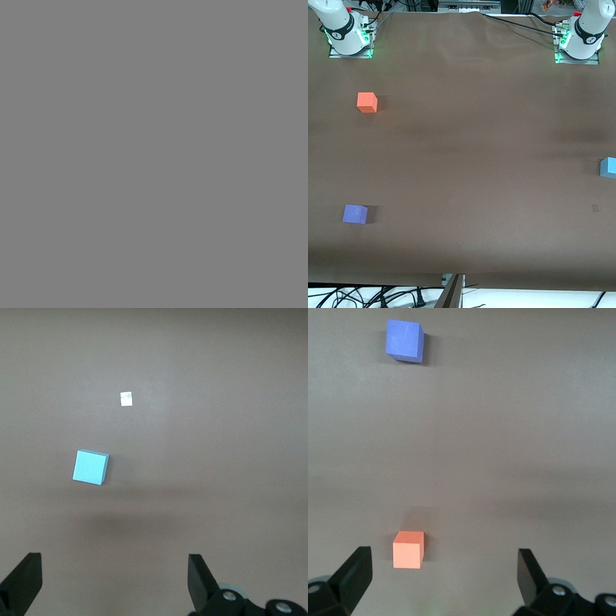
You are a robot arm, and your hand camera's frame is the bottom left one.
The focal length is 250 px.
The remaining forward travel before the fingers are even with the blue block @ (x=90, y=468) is 35.0 cm.
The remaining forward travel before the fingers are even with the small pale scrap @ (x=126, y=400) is 40.3 cm.
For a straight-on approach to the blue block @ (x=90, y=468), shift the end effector 7.5 cm left and 2.5 cm up.
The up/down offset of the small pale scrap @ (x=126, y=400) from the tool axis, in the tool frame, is 17.1 cm up.
